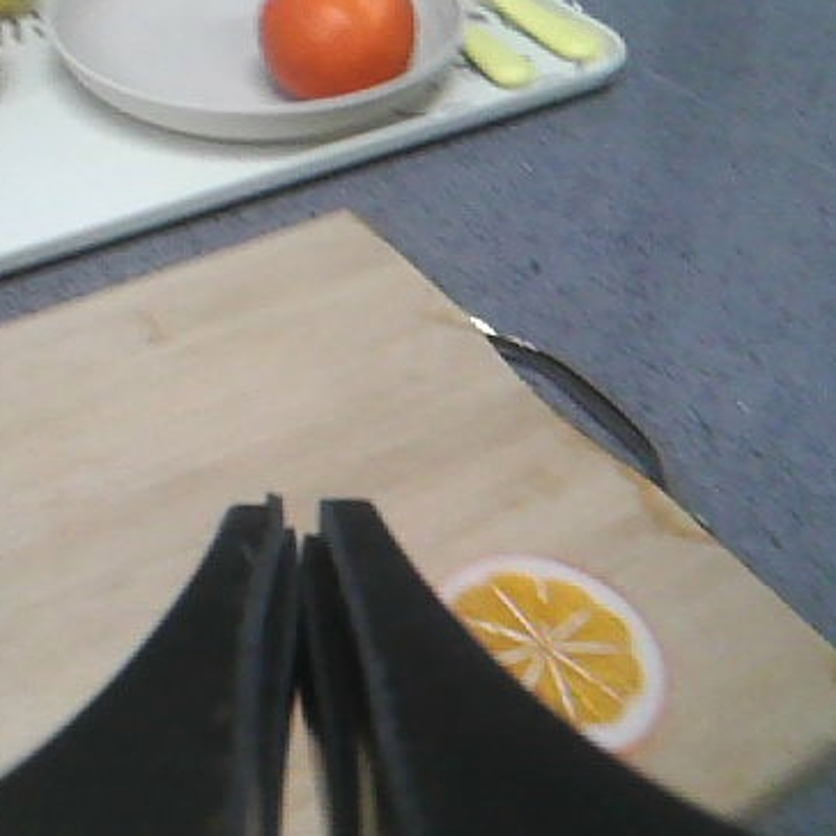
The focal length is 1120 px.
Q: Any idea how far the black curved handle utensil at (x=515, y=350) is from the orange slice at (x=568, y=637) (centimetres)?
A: 12.7 cm
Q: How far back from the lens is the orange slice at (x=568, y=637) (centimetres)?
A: 28.2 cm
